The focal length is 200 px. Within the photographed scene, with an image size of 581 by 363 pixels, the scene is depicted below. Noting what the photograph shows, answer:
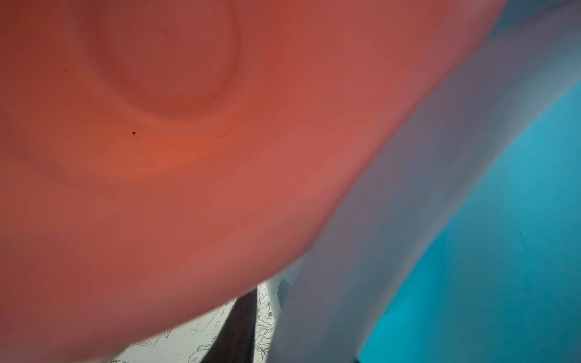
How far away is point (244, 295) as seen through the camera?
8.2cm

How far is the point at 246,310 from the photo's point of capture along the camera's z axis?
74mm

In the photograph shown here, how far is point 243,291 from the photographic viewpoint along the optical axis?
0.129 metres

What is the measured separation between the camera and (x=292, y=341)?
0.063m

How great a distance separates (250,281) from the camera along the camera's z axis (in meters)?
0.126

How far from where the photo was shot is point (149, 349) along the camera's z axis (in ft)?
0.802
